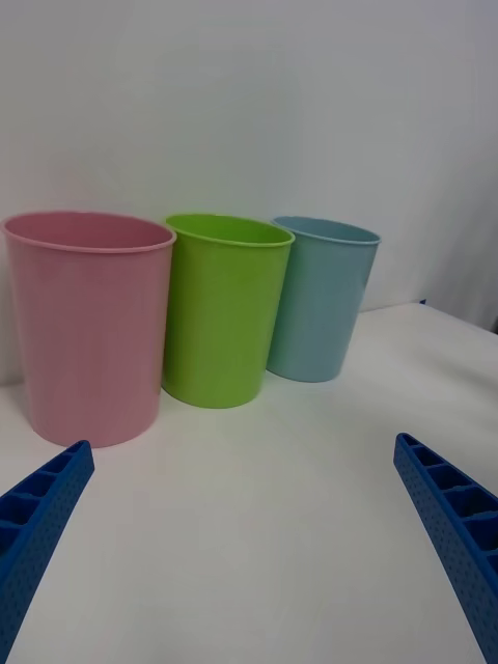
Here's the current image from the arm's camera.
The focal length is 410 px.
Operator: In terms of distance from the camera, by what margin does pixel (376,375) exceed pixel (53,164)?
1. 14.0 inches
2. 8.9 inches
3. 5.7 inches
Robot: 2
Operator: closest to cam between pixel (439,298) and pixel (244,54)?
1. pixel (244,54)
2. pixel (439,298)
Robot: 1
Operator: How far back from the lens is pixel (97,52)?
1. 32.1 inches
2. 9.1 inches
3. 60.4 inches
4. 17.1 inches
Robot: 4
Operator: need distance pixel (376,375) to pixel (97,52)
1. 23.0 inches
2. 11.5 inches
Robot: 1
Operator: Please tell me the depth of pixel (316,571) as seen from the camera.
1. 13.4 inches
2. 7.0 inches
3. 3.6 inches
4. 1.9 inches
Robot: 1
